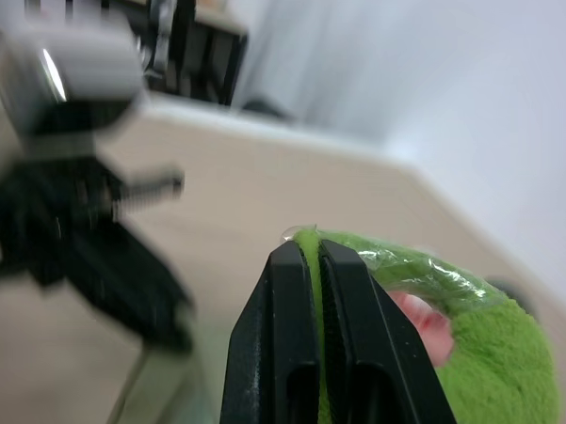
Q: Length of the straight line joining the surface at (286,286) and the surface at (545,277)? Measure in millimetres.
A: I'd say 680 millimetres.
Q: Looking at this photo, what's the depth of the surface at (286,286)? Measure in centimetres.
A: Estimated at 7.2 centimetres.
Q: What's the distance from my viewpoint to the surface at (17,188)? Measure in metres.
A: About 0.142 metres.
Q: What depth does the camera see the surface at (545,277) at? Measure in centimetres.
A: I'd estimate 60.1 centimetres.
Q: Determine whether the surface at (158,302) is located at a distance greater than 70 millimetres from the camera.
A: yes
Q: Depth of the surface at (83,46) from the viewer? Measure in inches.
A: Roughly 4.8 inches.
